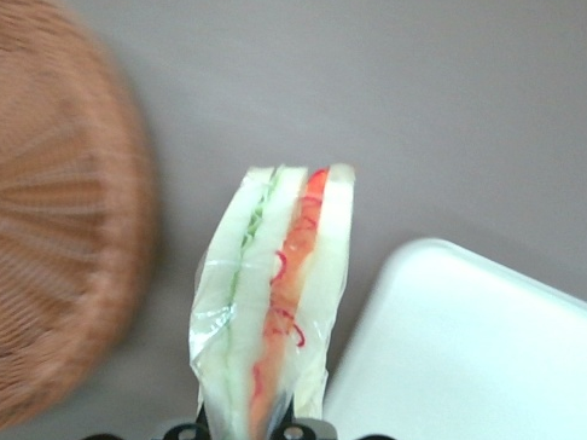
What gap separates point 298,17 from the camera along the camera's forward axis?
31.4 cm

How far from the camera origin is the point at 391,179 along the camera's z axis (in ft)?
1.06

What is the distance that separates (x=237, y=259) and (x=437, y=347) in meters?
0.23

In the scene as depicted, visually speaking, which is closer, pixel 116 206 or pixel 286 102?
pixel 116 206

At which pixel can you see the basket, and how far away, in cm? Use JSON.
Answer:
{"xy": [9, 204], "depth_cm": 30.4}

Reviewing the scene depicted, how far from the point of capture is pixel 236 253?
0.15 meters

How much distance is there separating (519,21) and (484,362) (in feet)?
0.77

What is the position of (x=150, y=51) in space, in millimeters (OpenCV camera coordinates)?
(-94, -110, 312)

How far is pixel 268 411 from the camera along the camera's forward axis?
12.0 cm

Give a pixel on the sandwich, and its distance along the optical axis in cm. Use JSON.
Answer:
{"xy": [268, 312], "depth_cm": 13.4}

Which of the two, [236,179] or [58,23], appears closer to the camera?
[58,23]

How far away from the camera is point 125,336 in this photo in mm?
324

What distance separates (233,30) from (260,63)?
0.03 metres

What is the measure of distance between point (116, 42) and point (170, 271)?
0.508 feet

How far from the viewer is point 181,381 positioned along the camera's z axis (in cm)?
32.8

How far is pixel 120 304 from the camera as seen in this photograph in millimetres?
269

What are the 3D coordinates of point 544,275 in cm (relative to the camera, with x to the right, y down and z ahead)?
(17.7, 3.9, 33.0)

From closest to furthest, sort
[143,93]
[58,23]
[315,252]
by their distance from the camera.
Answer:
[315,252], [58,23], [143,93]

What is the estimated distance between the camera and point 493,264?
32.7 centimetres
